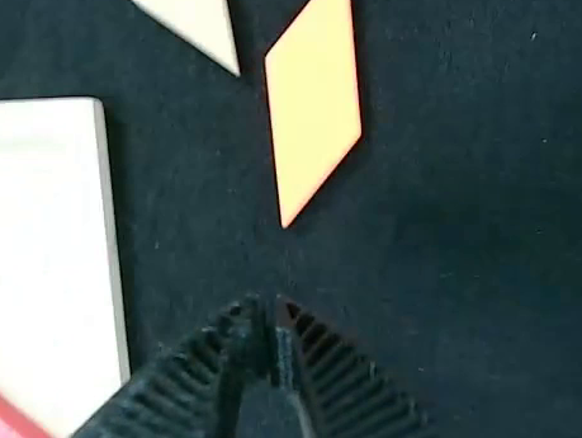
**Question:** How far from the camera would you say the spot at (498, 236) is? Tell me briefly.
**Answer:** Around 0.175m.

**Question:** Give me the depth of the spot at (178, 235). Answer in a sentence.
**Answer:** The depth is 0.176m.

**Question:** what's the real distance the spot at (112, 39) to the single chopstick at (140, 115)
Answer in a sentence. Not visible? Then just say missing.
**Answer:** missing

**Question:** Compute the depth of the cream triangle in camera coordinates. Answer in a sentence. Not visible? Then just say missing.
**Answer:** The camera is 0.166m from the cream triangle.

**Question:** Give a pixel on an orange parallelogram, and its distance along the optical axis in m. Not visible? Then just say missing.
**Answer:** (315, 99), 0.170m

